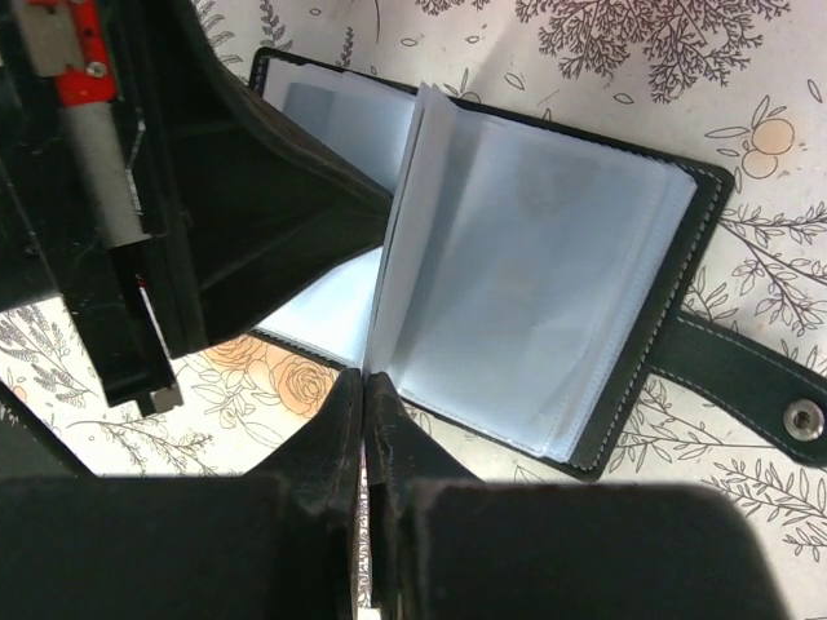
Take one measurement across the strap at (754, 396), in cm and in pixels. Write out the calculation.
Real size ≈ 2.1 cm
Edge pixels: (740, 420), (779, 356)
Size in the image = √((779 − 740)² + (420 − 356)²) = 75 px
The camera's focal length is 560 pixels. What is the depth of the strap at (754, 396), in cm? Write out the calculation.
Distance from the camera = focal length × real size ÷ size in the image = 560 × 2.1 ÷ 75 = 15.7 cm
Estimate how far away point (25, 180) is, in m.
0.085
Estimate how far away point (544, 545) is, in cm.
3.1
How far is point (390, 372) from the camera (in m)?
0.198
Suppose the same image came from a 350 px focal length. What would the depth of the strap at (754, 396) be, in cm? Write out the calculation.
Distance from the camera = focal length × real size ÷ size in the image = 350 × 2.1 ÷ 75 = 9.8 cm
